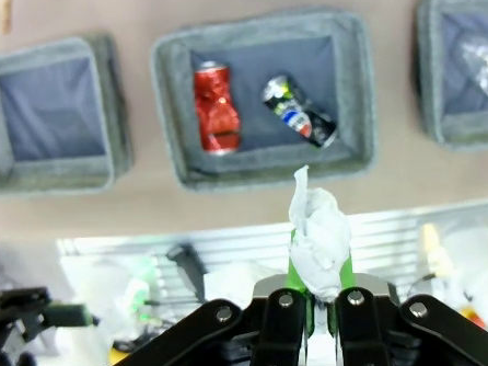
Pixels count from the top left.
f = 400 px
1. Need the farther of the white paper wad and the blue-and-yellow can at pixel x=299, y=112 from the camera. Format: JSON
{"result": "blue-and-yellow can"}
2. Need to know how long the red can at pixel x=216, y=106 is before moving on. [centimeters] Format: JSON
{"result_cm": 13.1}
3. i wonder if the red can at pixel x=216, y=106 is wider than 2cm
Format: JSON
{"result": true}
